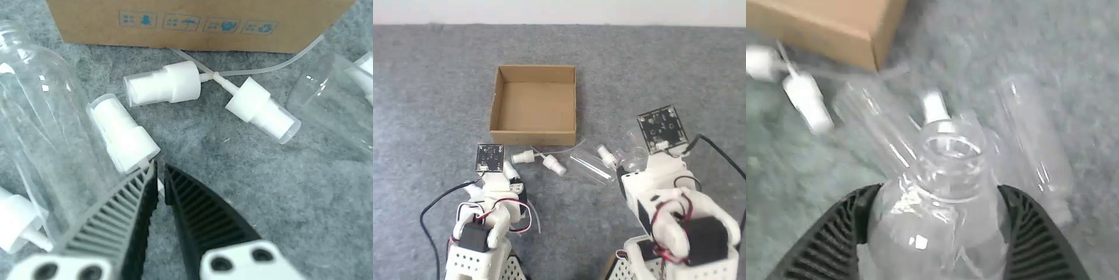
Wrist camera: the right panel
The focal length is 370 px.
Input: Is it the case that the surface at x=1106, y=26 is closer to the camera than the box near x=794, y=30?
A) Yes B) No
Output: B) No
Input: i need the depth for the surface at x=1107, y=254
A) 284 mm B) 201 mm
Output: A) 284 mm
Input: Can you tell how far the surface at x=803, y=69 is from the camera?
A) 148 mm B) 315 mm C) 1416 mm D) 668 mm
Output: B) 315 mm
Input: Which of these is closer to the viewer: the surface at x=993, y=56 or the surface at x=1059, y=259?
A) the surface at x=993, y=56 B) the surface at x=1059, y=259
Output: B) the surface at x=1059, y=259
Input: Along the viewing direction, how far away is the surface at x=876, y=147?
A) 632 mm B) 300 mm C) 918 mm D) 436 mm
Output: B) 300 mm
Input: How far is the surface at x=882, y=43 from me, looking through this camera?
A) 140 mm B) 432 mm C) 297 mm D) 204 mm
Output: C) 297 mm
